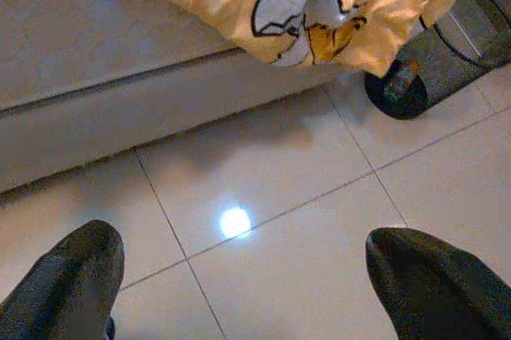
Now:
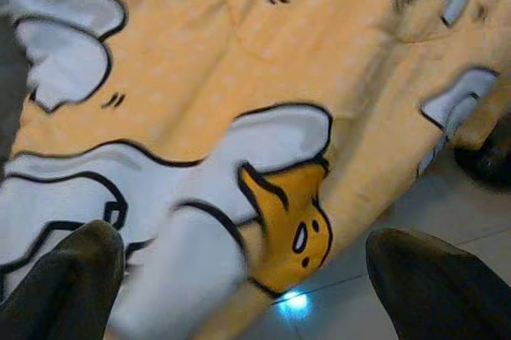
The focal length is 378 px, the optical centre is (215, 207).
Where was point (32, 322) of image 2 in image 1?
on the gripper
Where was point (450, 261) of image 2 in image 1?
on the gripper
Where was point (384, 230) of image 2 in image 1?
on the gripper
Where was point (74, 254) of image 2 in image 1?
on the gripper
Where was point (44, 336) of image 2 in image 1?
on the gripper
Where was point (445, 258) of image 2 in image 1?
on the gripper
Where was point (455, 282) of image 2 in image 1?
on the gripper
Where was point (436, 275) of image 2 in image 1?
on the gripper
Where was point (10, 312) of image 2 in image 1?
on the gripper
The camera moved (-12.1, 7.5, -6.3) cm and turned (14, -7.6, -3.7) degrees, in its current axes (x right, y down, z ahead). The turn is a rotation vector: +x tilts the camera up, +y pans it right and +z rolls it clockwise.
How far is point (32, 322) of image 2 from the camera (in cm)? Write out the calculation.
Same point in image 1: it moves with the camera, so can't triangulate
Estimated depth: about 6.1 cm
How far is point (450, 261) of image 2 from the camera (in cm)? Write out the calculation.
Same point in image 1: it moves with the camera, so can't triangulate
Estimated depth: about 7.5 cm
